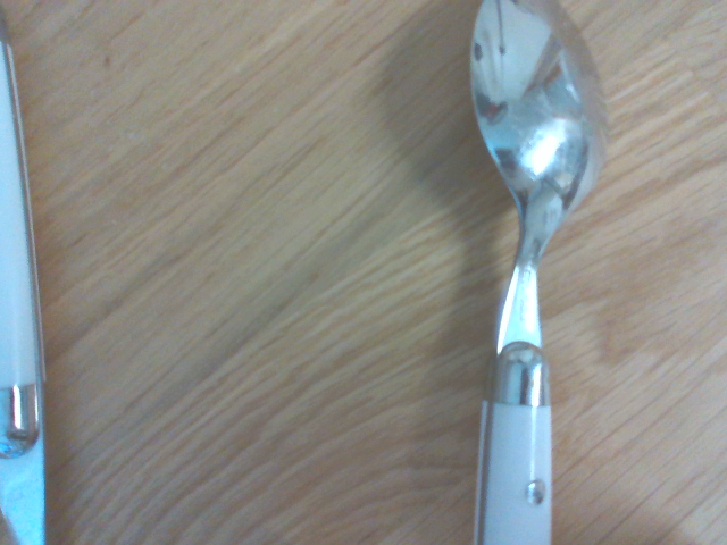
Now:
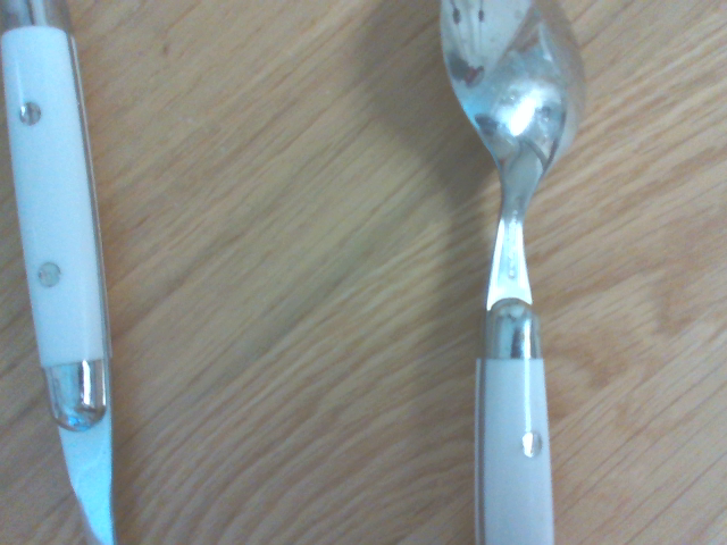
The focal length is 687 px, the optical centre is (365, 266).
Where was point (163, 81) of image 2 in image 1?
[104, 93]
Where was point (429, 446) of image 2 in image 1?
[372, 474]
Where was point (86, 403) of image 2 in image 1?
[18, 429]
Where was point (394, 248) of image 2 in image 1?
[341, 271]
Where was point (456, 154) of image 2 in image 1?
[404, 178]
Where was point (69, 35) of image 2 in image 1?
[6, 45]
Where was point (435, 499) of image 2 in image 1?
[377, 526]
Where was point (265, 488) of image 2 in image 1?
[204, 516]
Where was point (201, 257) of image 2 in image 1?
[141, 277]
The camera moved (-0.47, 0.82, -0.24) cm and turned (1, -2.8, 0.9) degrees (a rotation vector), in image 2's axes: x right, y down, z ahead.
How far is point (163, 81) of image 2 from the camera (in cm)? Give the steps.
Match in image 1: (104, 93)
Lens distortion: small
With the camera's turn undone = (104, 93) rotated by (-1, 2.8, -0.9) degrees = (140, 112)
Disparity in y = 112 − 81 = 31 px
Pixels from centre = 112 − 266 = -154 px
Depth = (focal length × move down − pixels from centre × move ahead) / disparity = (687 × 0.82 − (-154) × (-0.24)) / 31 = (563.34 − 36.96) / 31 = 526.38 / 31 = 17.0 cm
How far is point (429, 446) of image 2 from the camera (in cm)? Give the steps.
Match in image 1: (372, 474)
Lens distortion: small
With the camera's turn undone = (372, 474) rotated by (-1, 2.8, -0.9) degrees = (409, 487)
Disparity in y = 487 − 446 = 41 px
Pixels from centre = 487 − 266 = 221 px
Depth = (focal length × move down − pixels from centre × move ahead) / disparity = (687 × 0.82 − 221 × (-0.24)) / 41 = (563.34 − (-53.04)) / 41 = 616.38 / 41 = 15.0 cm
